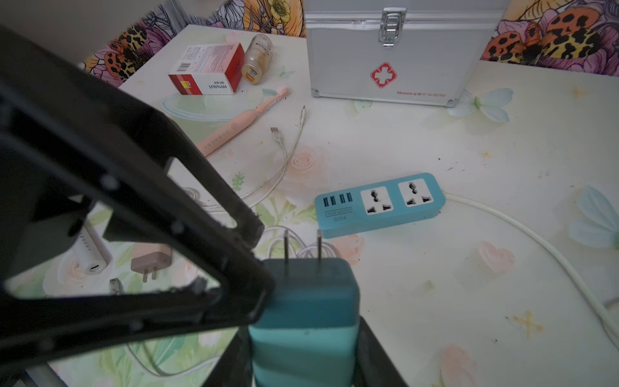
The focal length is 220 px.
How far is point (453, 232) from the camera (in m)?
0.27
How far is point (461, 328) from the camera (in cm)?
23.1
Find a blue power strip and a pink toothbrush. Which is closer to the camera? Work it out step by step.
Blue power strip: at (403, 200), depth: about 26.8 cm
Pink toothbrush: at (241, 121), depth: about 39.5 cm
Depths: 26.8 < 39.5
Closer: blue power strip
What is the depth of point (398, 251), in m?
0.27
